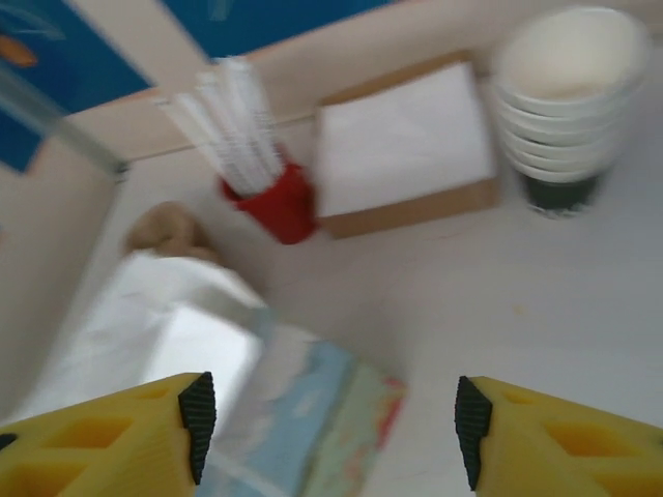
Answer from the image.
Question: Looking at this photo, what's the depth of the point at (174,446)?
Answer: That's 7.3 cm.

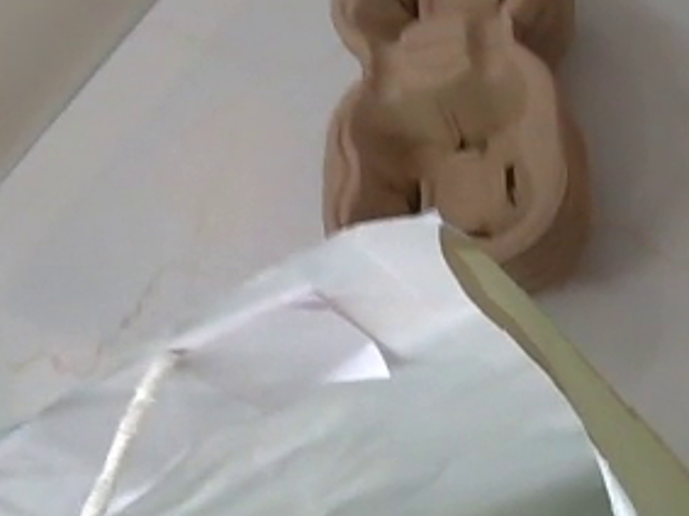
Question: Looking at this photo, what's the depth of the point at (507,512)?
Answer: That's 31.3 cm.

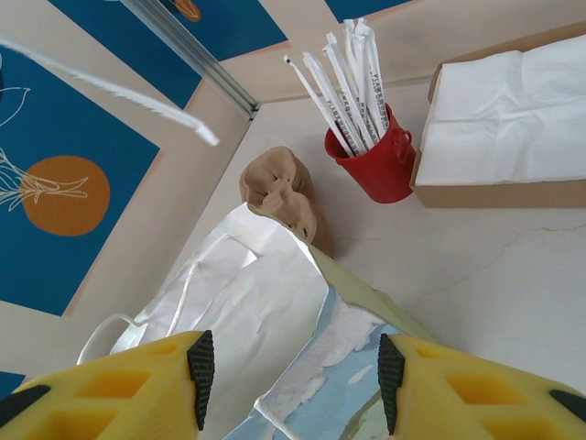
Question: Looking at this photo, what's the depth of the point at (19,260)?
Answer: That's 66.9 cm.

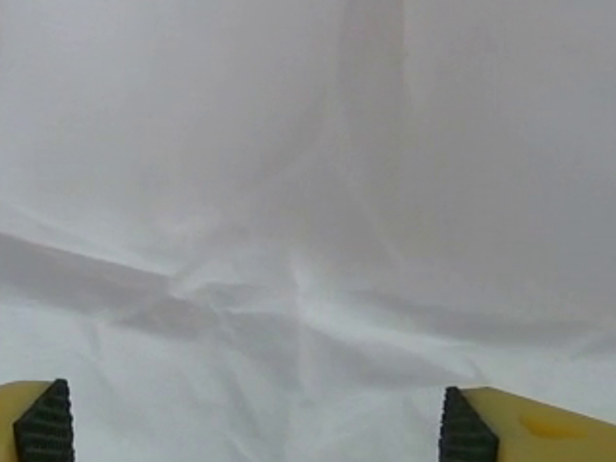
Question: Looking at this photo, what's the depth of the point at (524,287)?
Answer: That's 16.1 cm.

